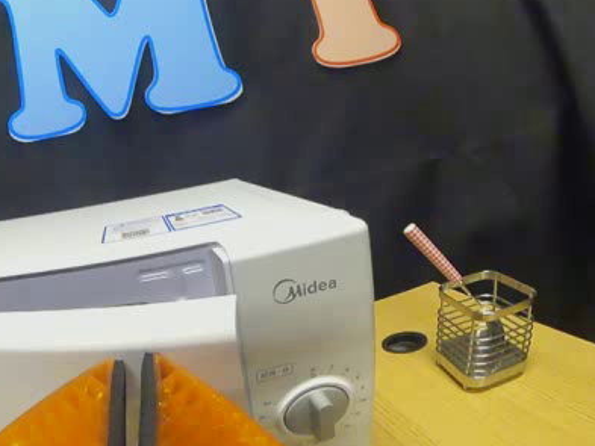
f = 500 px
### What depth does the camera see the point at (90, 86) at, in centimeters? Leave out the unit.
60.1

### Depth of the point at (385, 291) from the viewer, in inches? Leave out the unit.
29.6

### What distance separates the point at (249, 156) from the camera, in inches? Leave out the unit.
26.9

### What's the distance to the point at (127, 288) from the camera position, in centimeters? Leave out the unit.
23.1

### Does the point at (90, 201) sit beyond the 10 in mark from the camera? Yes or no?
Yes.

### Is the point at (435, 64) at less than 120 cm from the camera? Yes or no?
Yes.

